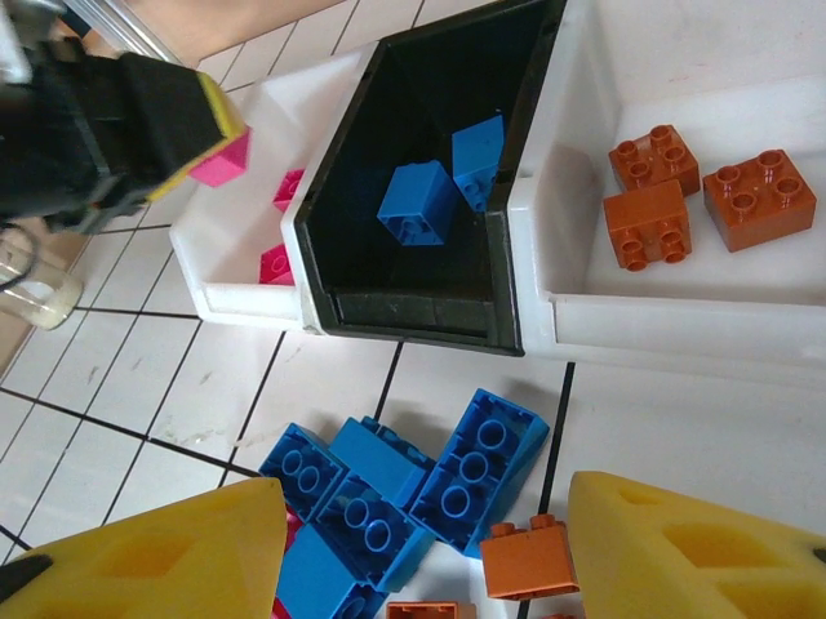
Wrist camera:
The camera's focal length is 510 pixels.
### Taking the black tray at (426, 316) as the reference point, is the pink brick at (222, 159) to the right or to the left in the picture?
left

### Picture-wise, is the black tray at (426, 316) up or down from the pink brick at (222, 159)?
down

